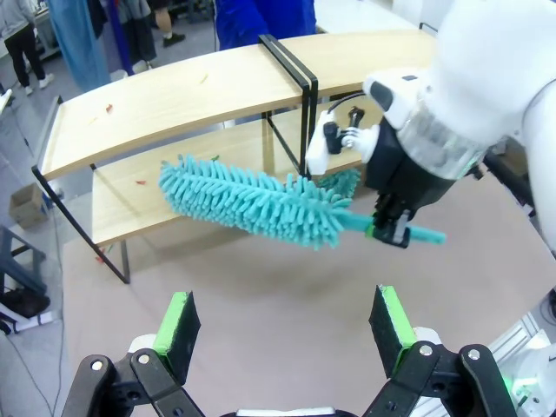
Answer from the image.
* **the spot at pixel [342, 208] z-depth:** 405 millimeters
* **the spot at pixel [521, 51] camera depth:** 135 millimeters
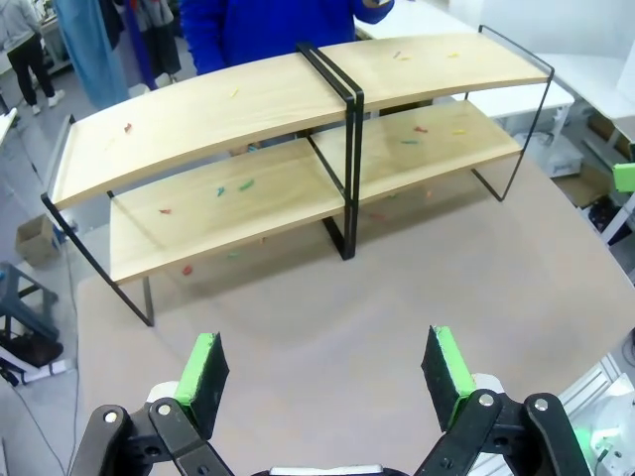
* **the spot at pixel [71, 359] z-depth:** 1428 millimeters
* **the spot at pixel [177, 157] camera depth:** 395 millimeters
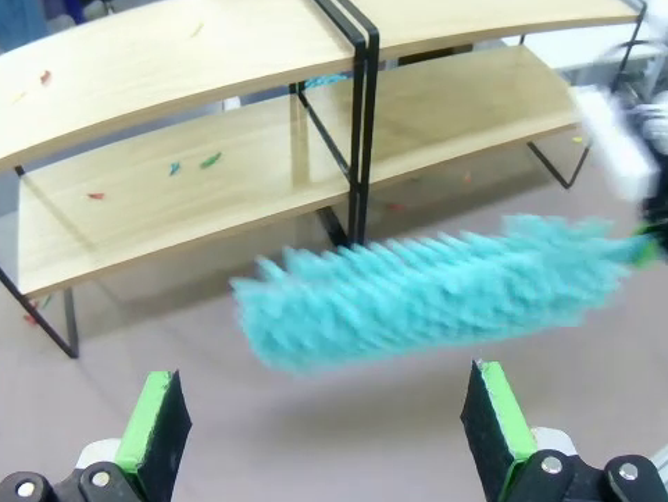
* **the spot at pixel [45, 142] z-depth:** 368 millimeters
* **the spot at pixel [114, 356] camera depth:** 622 millimeters
